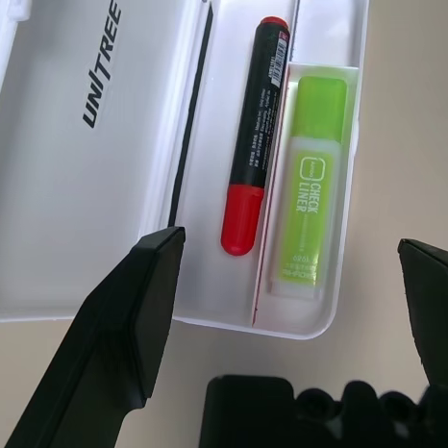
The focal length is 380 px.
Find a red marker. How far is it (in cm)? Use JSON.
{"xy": [265, 76], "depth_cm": 18.9}
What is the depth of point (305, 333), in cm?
17.7
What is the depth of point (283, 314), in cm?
17.9
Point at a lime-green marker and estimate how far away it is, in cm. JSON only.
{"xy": [315, 148], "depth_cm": 18.3}
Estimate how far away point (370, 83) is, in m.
0.202
